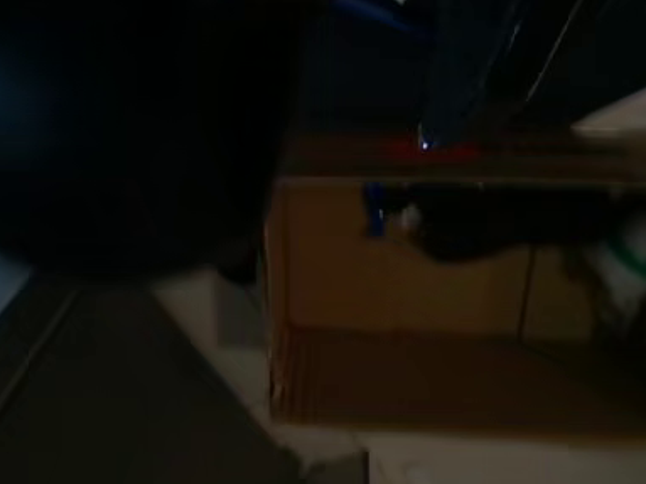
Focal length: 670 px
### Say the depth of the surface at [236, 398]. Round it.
Roughly 85 centimetres

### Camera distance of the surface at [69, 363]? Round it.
Roughly 59 centimetres

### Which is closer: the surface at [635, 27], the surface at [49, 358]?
The surface at [49, 358]

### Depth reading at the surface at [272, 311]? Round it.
Roughly 62 centimetres

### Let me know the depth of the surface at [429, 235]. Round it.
Roughly 71 centimetres

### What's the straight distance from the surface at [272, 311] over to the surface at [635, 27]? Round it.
Roughly 44 centimetres

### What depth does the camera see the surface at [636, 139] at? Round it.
Roughly 67 centimetres

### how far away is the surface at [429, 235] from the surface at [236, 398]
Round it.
Roughly 33 centimetres

